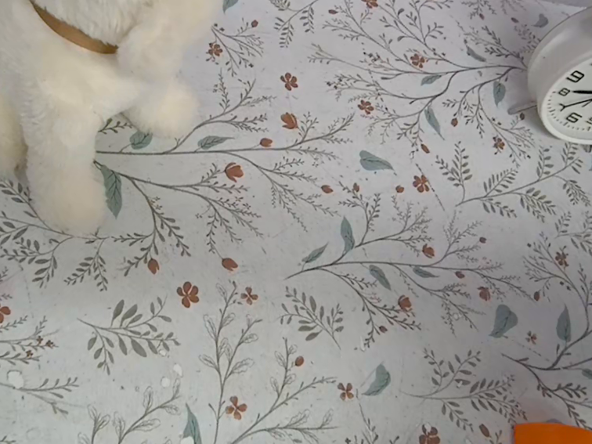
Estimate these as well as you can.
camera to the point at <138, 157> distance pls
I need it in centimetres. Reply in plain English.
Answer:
Measured from the camera, the point at <138, 157> is 38.1 cm away.
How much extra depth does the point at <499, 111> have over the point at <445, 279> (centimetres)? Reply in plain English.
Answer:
The depth offset of the point at <499, 111> relative to the point at <445, 279> is 10.7 cm.
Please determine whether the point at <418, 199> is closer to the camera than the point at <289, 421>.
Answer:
No.
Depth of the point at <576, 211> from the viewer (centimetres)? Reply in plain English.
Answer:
The camera is separated from the point at <576, 211> by 53.6 cm.
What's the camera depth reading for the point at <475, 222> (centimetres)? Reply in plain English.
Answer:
The photo places the point at <475, 222> at a depth of 48.2 cm.
